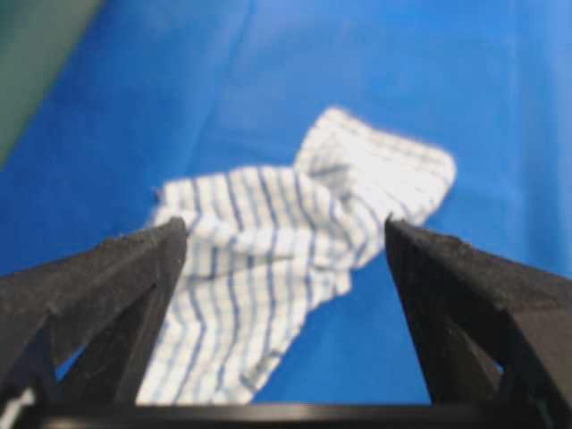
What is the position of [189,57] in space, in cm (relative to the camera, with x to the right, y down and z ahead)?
(-8.5, -15.0, 55.9)

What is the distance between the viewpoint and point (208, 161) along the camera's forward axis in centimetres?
48.1

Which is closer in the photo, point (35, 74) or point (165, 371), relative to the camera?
point (165, 371)

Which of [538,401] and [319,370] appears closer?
[538,401]

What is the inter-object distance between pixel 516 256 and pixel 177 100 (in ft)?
1.045

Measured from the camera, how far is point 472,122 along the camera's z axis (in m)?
0.502

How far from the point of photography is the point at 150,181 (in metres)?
0.468

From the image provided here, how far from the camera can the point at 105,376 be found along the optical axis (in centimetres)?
12.6

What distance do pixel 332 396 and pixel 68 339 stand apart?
0.991 feet

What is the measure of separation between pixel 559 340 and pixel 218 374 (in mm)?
310

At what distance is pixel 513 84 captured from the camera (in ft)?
1.730

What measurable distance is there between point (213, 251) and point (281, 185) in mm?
81

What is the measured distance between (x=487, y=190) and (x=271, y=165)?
0.177 m

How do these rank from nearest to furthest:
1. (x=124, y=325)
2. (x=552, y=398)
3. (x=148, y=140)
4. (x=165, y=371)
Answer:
(x=552, y=398)
(x=124, y=325)
(x=165, y=371)
(x=148, y=140)

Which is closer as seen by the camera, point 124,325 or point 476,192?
point 124,325

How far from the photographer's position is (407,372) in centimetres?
37.9

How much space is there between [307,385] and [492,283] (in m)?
0.290

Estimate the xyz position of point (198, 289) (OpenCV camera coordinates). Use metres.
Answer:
(-0.054, 0.056, 0.402)

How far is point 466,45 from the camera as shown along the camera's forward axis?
1.832ft

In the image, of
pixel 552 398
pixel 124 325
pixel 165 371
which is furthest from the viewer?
pixel 165 371

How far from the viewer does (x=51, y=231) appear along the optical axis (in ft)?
1.448

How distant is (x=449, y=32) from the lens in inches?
22.37

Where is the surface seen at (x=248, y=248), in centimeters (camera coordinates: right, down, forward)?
(-2.0, 2.7, 41.5)
